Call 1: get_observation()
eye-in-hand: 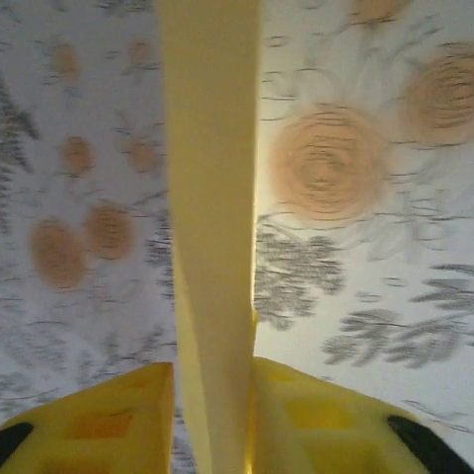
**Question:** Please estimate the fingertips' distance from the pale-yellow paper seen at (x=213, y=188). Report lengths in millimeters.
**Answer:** 70

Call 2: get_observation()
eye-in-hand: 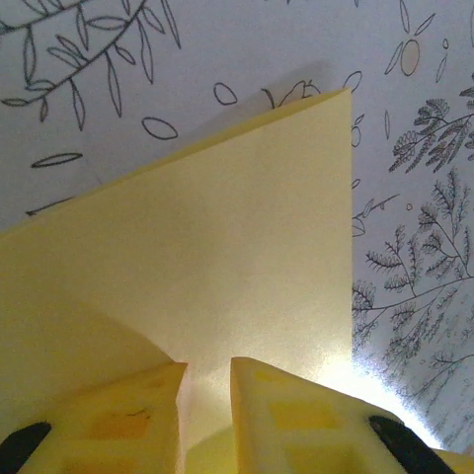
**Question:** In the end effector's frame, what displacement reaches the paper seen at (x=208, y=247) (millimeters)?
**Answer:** 0 left, 34 up and 4 forward

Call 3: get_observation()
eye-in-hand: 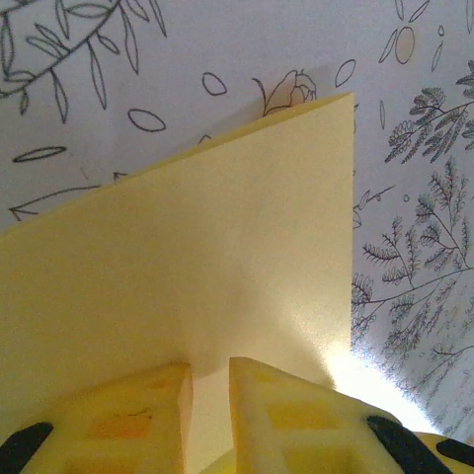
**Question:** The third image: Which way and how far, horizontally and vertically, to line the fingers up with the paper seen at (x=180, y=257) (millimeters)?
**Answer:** 6 left and 34 up

